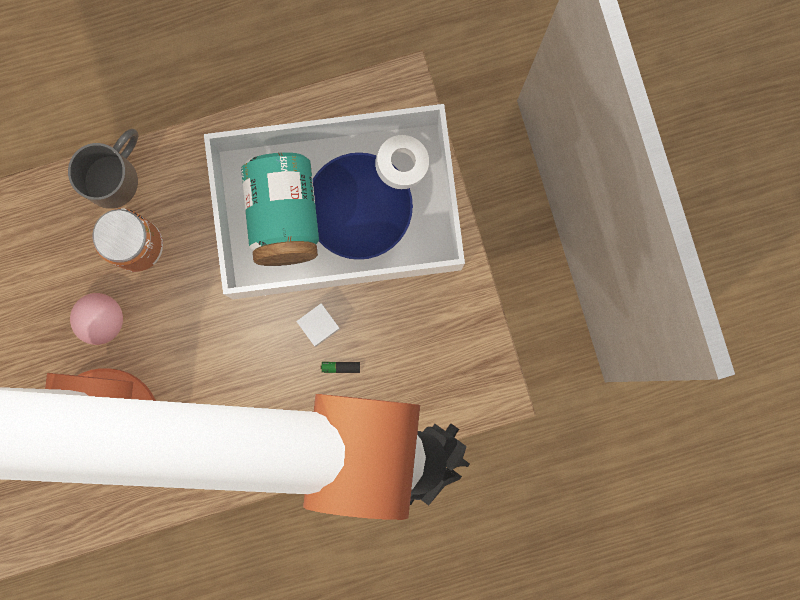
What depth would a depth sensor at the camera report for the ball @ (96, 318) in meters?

Approx. 2.11 m

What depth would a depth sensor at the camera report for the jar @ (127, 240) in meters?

Approx. 2.04 m

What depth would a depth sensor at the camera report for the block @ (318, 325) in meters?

Approx. 2.13 m

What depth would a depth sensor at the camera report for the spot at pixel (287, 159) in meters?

Approx. 2.06 m

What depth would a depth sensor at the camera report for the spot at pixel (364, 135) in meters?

Approx. 2.18 m

